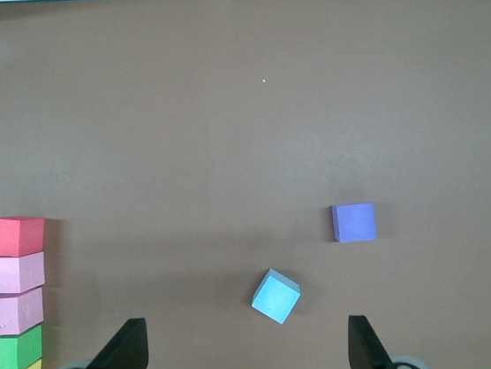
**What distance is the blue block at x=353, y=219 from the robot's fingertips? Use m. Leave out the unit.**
0.416

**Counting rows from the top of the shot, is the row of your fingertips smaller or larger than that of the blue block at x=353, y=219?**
larger

